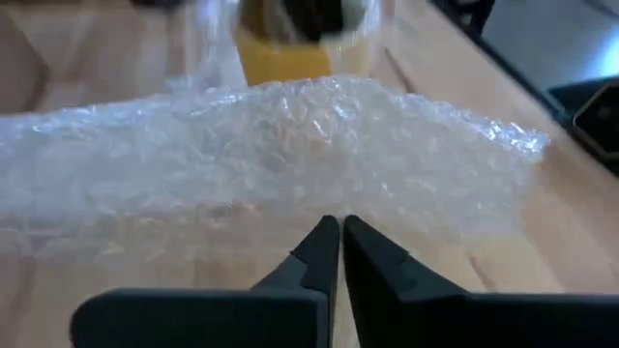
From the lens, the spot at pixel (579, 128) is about 0.250 m away.
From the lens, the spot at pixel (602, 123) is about 0.234 m away.
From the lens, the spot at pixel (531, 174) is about 0.238 m away.
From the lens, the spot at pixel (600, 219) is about 0.213 m away.
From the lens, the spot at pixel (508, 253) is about 0.199 m away.
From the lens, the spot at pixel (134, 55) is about 0.353 m away.
